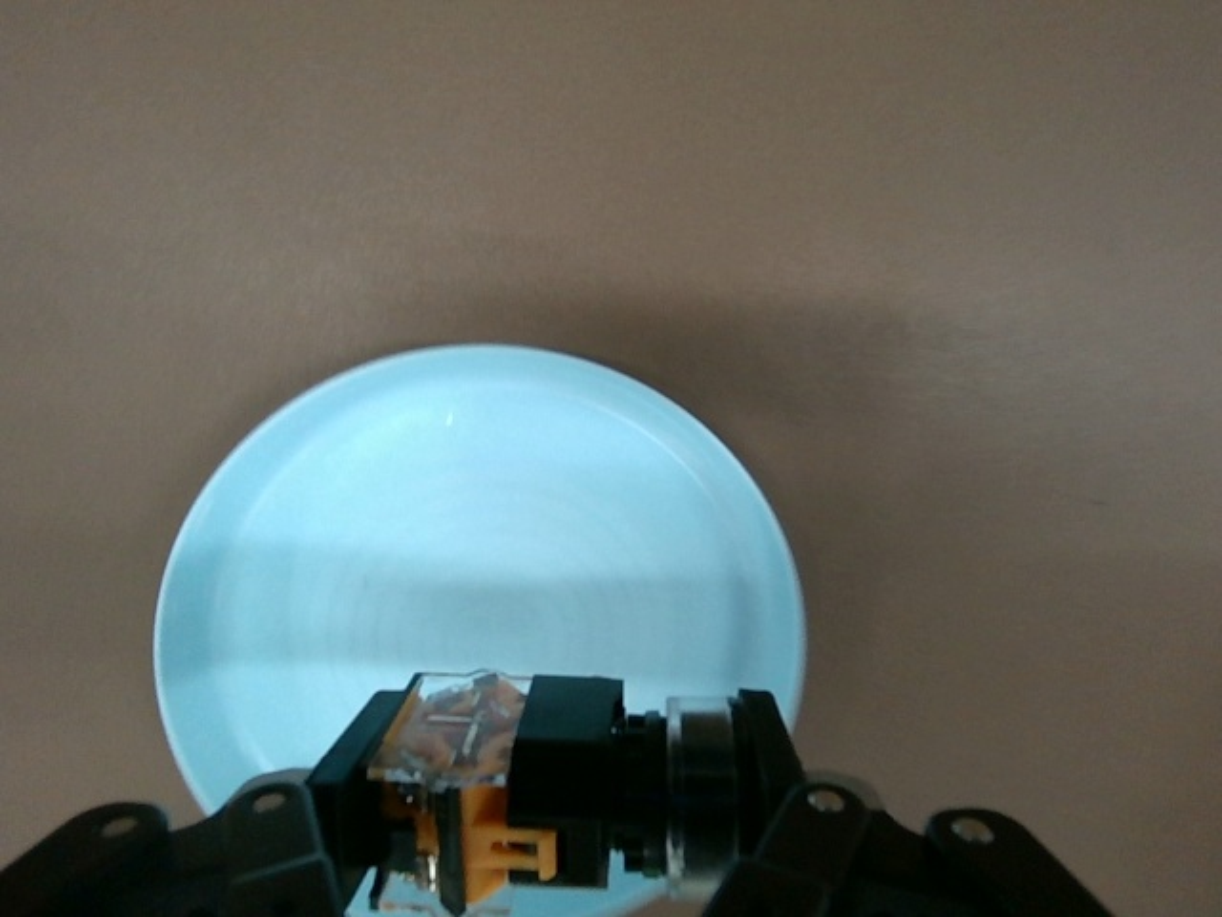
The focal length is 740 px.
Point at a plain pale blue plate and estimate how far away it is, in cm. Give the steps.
Position in the image: (516, 511)
Edges: (160, 604), (770, 512)
Apparent size = sqrt((770 - 160)^2 + (604 - 512)^2) = 617 px
Actual size ≈ 17.0 cm
Distance from the camera = focal length * actual size / apparent size = 740 * 17.0 / 617 = 20.4 cm
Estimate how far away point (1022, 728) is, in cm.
25.9
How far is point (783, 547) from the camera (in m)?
0.216
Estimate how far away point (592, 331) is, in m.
0.217
